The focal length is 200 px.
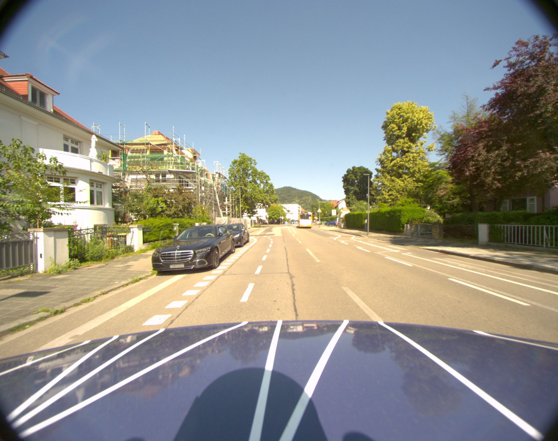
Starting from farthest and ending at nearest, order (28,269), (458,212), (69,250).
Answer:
(458,212) > (69,250) > (28,269)

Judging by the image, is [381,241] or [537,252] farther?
[381,241]

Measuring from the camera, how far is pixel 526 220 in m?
10.6

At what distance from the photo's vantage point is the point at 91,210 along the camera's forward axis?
510 inches

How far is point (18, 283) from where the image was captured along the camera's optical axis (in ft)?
17.7

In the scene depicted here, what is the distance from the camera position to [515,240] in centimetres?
909

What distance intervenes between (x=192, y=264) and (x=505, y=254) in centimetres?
1275

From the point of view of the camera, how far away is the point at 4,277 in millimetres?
5956

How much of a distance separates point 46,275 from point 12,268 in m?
0.75

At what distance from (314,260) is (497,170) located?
8575 millimetres

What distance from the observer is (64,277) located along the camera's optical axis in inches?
241

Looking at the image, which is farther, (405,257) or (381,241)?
(381,241)

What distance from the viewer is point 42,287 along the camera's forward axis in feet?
17.2

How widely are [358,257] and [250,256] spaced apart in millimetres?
4905

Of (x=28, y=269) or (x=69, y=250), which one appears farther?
(x=69, y=250)

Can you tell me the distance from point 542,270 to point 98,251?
50.2 ft

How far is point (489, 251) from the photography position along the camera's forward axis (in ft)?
30.5

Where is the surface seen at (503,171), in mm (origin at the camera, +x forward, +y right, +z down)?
(8137, 9263, -2103)

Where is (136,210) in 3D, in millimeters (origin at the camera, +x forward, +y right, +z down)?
(18757, -13749, -1153)

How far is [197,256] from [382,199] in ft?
99.3

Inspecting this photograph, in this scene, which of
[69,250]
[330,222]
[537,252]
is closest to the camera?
[69,250]

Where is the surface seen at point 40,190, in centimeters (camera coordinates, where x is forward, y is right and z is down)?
(647, -792, -105)

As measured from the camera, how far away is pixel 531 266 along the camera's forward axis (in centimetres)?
653
